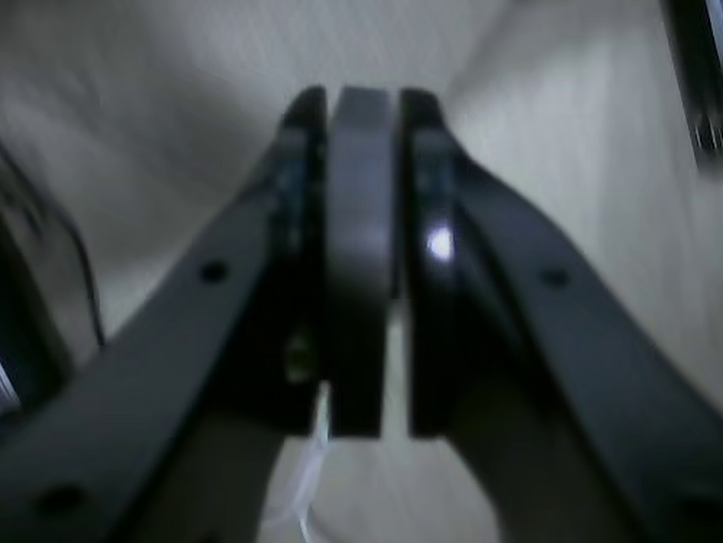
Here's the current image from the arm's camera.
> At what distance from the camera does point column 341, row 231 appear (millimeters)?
Approximately 90 mm.
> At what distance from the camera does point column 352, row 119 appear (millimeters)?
Approximately 98 mm.
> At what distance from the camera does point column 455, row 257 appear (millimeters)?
Approximately 90 mm.
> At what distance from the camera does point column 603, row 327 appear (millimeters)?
Approximately 75 mm.
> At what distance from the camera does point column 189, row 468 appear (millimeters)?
Approximately 66 mm.
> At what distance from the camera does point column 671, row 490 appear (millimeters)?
Approximately 58 mm.
